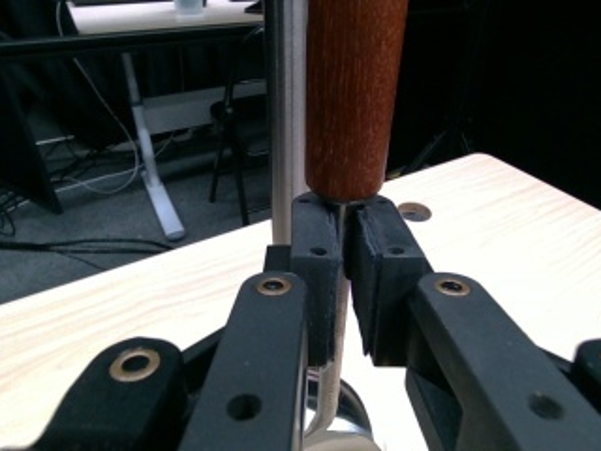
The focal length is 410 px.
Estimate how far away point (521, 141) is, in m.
1.41
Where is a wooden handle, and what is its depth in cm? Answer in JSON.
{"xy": [354, 32], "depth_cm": 8.1}
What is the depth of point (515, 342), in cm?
6.1
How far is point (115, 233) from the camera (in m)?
1.58
